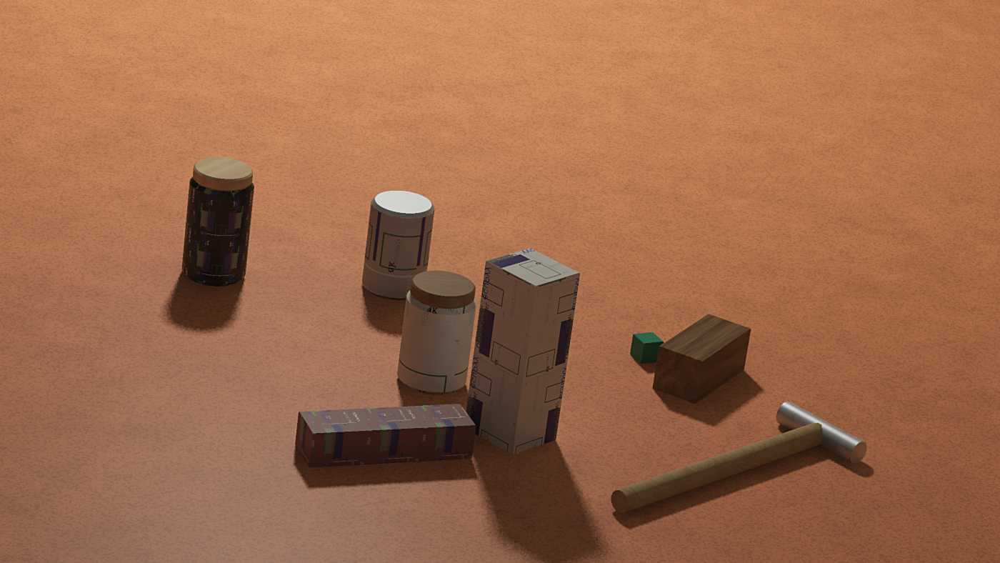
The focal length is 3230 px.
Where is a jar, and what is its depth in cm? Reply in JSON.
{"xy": [437, 332], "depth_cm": 350.2}
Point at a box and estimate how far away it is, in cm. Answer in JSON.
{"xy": [521, 349], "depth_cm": 338.3}
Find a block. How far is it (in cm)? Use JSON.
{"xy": [701, 358], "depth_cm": 358.5}
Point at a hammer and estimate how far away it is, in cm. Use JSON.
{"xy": [745, 458], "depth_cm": 344.3}
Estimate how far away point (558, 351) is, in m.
3.42
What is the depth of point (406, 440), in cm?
337.1
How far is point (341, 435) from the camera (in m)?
3.34
